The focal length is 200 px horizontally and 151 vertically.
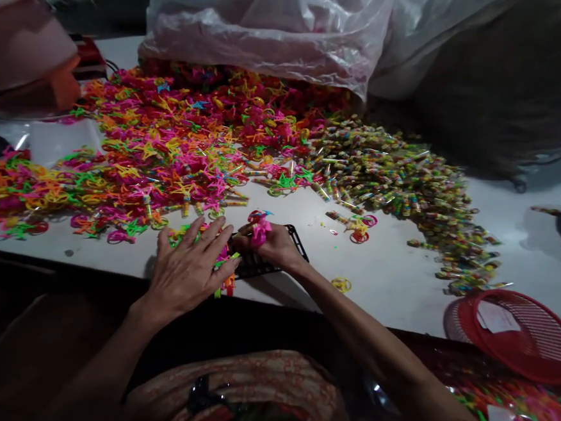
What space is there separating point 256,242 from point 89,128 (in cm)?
56.8

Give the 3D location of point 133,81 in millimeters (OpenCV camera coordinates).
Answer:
(-410, -477, 504)

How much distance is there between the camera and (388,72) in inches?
21.18

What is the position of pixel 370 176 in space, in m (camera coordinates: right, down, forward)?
(0.191, -0.096, 0.471)

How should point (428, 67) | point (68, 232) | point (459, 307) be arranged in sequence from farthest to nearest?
point (428, 67), point (459, 307), point (68, 232)

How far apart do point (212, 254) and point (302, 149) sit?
38.2 cm

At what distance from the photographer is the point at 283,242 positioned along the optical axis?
0.292m

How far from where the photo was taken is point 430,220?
1.504ft

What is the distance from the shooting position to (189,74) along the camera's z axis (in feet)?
1.624

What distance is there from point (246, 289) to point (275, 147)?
0.411m

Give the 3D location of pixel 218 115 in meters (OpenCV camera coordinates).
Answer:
(-0.151, -0.302, 0.467)

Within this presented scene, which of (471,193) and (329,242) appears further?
(471,193)

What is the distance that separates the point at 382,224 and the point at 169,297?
0.416 m

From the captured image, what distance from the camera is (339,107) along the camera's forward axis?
0.534m

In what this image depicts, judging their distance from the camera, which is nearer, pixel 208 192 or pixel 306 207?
pixel 208 192

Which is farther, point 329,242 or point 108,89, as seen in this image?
point 108,89

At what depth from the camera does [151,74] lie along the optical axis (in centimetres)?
51.1

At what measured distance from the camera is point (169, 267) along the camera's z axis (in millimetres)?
229

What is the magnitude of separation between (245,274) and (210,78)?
2.041 ft

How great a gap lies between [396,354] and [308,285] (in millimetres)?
138

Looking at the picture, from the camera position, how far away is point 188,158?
0.386m

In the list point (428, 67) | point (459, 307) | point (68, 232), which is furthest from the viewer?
point (428, 67)

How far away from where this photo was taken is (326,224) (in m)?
0.429
